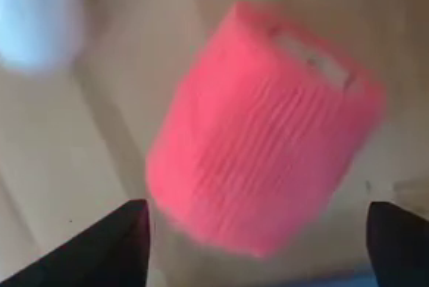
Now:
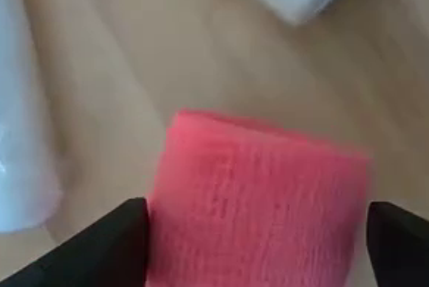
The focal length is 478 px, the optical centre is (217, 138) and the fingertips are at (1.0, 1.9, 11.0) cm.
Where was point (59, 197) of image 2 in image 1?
[86, 45]
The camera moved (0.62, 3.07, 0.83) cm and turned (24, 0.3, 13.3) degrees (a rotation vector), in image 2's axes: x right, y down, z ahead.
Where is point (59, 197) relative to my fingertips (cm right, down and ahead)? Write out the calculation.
In image 1: (86, 45)
Lens distortion: small
Corrected for the turn = (86, 45) rotated by (-24, -0.3, -13.3) degrees = (86, 281)
Parallax in y = 281 - 197 = 84 px
Pixels from centre = 281 - 138 = 143 px
Depth = (focal length * move down - pixels from centre * move ahead) / parallax = (478 * 3.07 - 143 * 0.83) / 84 = (1467.46 - 118.69) / 84 = 1348.77 / 84 = 16.1 cm
Right of the camera = (x - centre x) * depth / focal length = (59 - 217) * 16.1 / 478 = -5.3 cm
Down from the camera = (y - centre y) * depth / focal length = (197 - 138) * 16.1 / 478 = 2.0 cm
Offset = (right, down, depth) - fingertips = (-5.3, 2.0, 16.1) - (1.0, 1.9, 11.0) = (-6.3, 0.1, 5.1) cm
Would closing now pinch that exact spot? no
